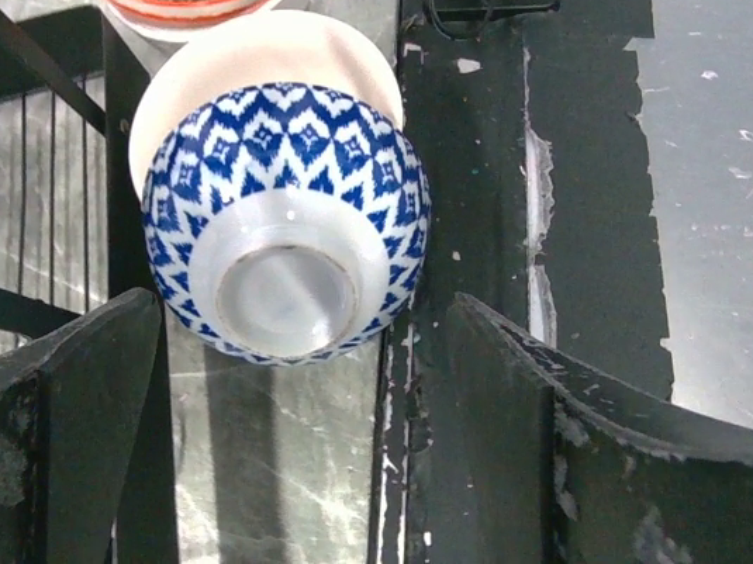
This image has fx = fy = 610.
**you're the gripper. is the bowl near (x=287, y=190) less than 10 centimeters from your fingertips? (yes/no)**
Yes.

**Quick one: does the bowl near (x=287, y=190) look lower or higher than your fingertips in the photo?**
Higher.

